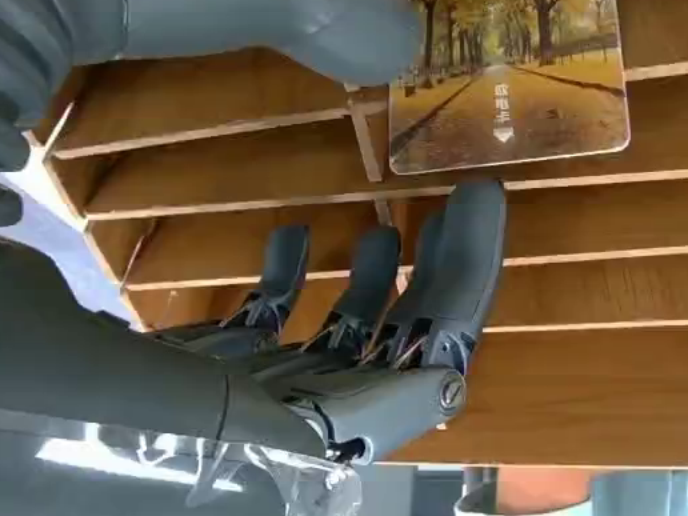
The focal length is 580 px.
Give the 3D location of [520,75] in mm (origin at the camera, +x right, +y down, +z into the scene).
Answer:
(44, -45, 137)

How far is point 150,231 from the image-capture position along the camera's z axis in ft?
0.751

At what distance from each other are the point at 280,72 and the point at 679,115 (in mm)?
113

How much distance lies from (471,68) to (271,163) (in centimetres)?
7.1

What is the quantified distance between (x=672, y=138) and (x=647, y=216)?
0.078 feet

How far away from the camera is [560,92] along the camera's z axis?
133mm

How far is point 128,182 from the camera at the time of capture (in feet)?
0.676

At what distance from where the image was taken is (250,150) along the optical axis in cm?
19.1

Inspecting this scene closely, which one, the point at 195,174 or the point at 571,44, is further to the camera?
the point at 195,174

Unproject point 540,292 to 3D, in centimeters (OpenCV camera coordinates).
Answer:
(6.7, 1.2, 19.1)

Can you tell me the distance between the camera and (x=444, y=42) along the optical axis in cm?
14.6

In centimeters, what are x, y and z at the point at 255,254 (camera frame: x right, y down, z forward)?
(-3.0, -0.1, 20.4)

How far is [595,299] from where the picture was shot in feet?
0.597

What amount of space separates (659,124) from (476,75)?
5.5 cm

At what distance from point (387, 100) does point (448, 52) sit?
20mm

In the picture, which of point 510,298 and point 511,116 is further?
point 510,298

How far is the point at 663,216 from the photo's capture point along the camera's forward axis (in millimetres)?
156

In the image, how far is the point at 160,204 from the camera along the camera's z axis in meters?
0.192

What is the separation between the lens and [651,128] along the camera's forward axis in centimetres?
15.0

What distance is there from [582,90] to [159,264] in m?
0.156
